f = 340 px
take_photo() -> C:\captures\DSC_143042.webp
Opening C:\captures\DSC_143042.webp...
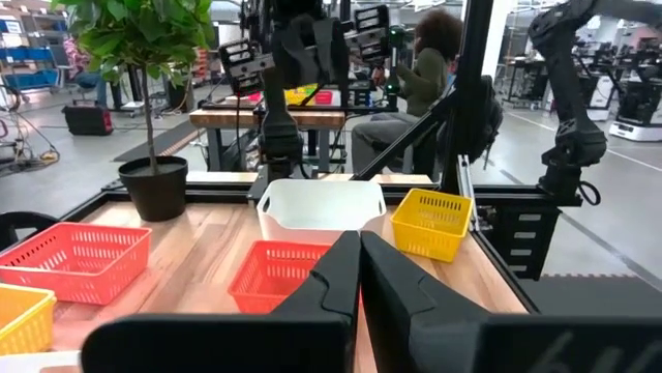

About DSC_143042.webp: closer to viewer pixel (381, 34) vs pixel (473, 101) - Pixel (381, 34)
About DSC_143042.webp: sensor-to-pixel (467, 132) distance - 652 millimetres
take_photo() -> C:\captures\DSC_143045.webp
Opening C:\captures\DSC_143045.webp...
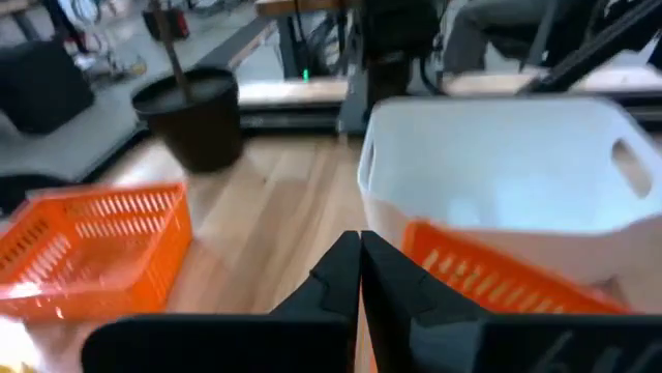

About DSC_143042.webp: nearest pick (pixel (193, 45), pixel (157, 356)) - Pixel (157, 356)
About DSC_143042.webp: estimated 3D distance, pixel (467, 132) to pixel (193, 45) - 520 millimetres
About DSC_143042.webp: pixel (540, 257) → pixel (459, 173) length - 285 millimetres
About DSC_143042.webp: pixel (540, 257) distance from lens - 734 millimetres
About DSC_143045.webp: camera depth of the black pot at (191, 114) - 351 millimetres
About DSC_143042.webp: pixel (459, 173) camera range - 662 millimetres
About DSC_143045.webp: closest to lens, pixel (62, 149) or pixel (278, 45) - Pixel (278, 45)
